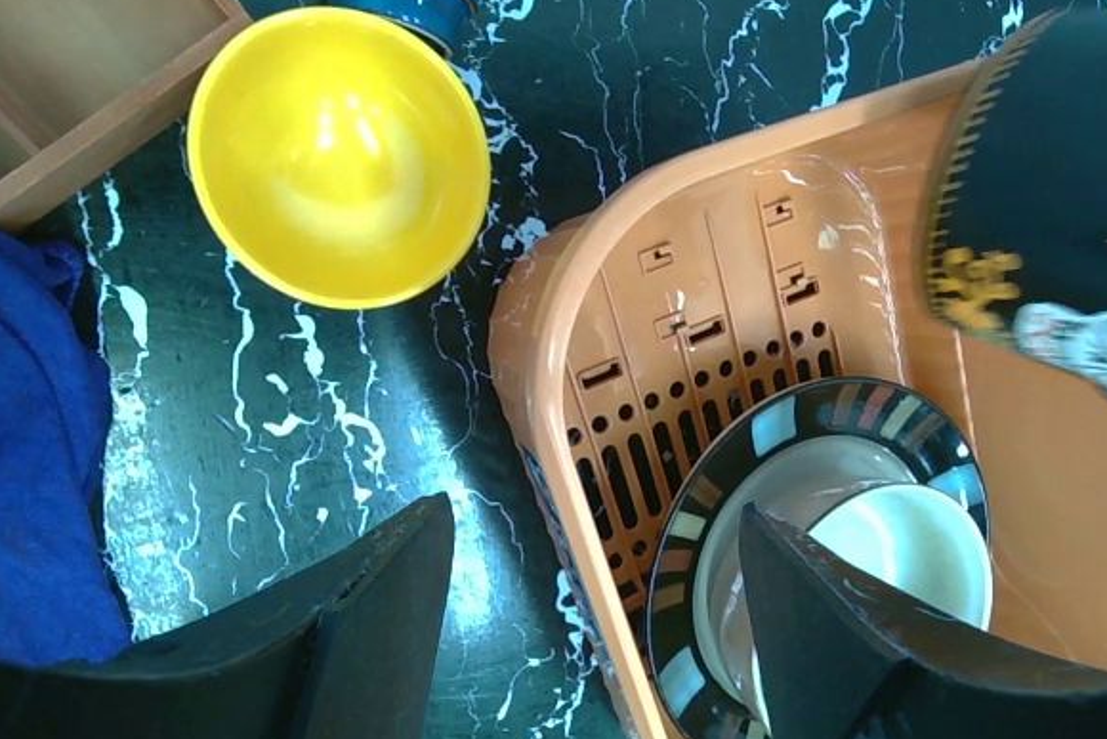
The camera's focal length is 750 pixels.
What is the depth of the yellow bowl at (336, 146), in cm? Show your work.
Real size: about 11.0 cm
Edges: (238, 257), (438, 57)
Size in the image = sqrt((438 - 238)^2 + (257 - 57)^2) = 283 px
Distance from the camera = focal length * real size / size in the image = 750 * 11.0 / 283 = 29.2 cm
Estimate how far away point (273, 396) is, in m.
0.349
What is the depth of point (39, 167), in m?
0.260
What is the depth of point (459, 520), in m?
0.395
